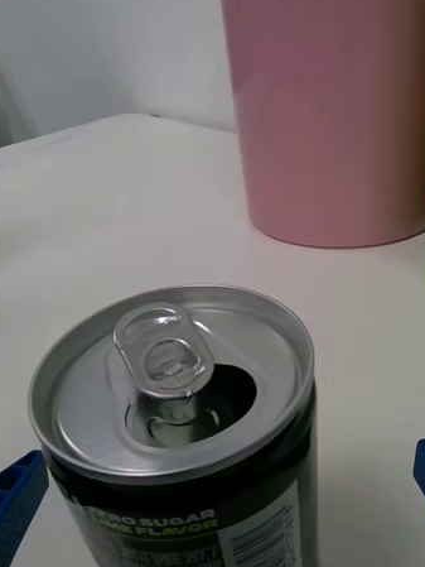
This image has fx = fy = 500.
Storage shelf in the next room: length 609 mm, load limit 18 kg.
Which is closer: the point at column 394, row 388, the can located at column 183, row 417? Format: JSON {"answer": "can located at column 183, row 417"}
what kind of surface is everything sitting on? It's a smooth white tabletop.
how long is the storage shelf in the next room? The storage shelf is 609 mm long.
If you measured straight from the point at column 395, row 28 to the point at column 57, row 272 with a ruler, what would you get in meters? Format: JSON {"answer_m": 0.26}
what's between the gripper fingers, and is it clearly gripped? An opened drink can is between the fingers, but it doesn't look clearly gripped.
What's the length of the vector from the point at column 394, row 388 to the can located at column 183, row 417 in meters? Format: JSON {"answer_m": 0.16}
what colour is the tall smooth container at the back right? Pink
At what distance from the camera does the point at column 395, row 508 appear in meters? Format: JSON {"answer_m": 0.17}
